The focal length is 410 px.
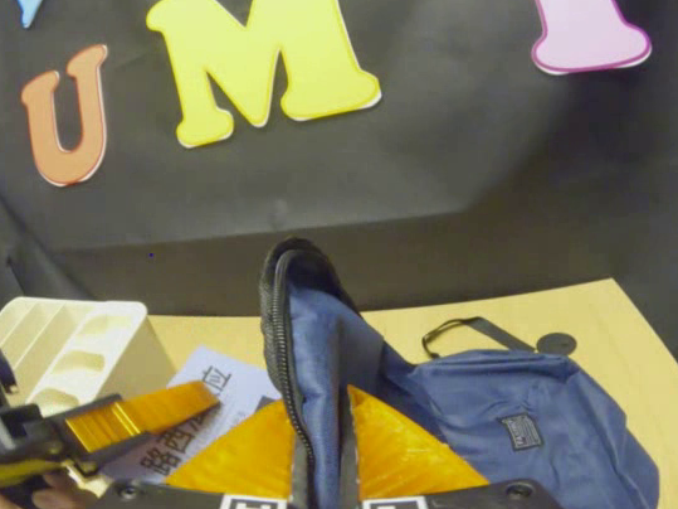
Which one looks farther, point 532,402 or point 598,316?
point 598,316

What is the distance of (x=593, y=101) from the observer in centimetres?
41.3

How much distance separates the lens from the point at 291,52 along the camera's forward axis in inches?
19.89

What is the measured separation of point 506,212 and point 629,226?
213 mm

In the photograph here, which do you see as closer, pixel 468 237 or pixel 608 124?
pixel 608 124

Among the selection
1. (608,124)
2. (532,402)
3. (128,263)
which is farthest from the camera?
(128,263)

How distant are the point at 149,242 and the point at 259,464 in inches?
27.99

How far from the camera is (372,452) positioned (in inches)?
3.98

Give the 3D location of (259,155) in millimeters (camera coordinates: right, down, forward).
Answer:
(-122, -170, 591)

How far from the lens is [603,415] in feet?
0.919

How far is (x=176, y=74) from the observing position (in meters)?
0.567

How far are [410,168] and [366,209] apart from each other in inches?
3.71

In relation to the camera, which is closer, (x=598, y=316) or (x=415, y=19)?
(x=415, y=19)

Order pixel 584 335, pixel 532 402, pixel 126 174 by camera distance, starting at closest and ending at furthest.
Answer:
pixel 532 402 → pixel 584 335 → pixel 126 174

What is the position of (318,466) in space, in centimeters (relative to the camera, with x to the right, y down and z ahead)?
(-0.5, 6.7, 9.7)

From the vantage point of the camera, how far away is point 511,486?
2.79 inches

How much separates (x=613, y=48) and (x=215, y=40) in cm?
57.8

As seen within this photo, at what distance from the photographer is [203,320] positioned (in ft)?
2.420

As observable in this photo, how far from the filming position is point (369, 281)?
0.644 m

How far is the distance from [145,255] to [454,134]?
0.611 metres

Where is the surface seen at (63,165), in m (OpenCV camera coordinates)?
(-0.599, -0.202, 0.705)

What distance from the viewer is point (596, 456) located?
0.249 m

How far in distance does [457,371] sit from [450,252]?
256mm
